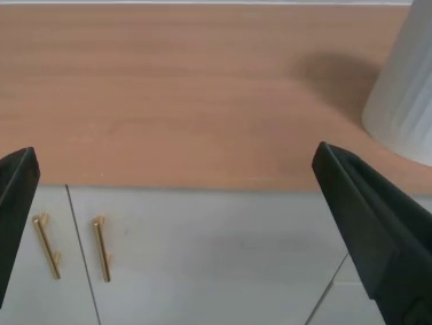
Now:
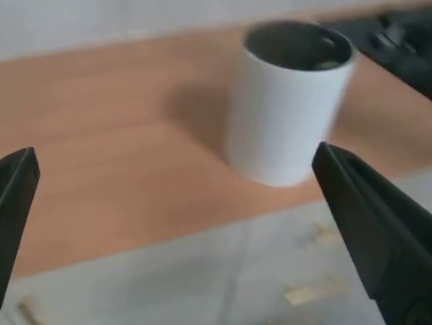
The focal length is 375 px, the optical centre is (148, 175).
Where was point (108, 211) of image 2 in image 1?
[212, 144]
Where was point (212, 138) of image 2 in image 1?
[349, 103]
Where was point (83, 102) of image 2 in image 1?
[207, 49]
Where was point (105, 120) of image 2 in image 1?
[228, 66]
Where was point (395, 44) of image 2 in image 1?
out of view
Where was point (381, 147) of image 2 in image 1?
out of view
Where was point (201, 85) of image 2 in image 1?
[343, 55]
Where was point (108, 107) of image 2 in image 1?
[232, 57]
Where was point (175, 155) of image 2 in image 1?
[301, 110]
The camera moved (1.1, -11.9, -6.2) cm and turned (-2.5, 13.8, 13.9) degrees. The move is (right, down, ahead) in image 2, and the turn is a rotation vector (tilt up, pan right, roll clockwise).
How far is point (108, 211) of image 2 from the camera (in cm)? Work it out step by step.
Same point in image 1: (212, 144)
Lens distortion: small
Without the rotation = (212, 144) rotated by (2.5, -13.8, -13.9) degrees = (111, 124)
Parallax in y = 124 − 211 = -87 px
Pixels from centre = 124 − 175 = -51 px
Depth = (focal length × move down − pixels from centre × move ahead) / parallax = (375 × (-11.9) − (-51) × (-6.2)) / (-87) = (-4462.5 − 316.2) / (-87) = -4778.7 / (-87) = 54.9 cm
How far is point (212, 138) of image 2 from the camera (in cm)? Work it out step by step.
Same point in image 1: (349, 103)
Lens distortion: small
Without the rotation = (349, 103) rotated by (2.5, -13.8, -13.9) degrees = (224, 60)
Parallax in y = 60 − 138 = -78 px
Pixels from centre = 60 − 175 = -115 px
Depth = (focal length × move down − pixels from centre × move ahead) / parallax = (375 × (-11.9) − (-115) × (-6.2)) / (-78) = (-4462.5 − 713) / (-78) = -5175.5 / (-78) = 66.4 cm
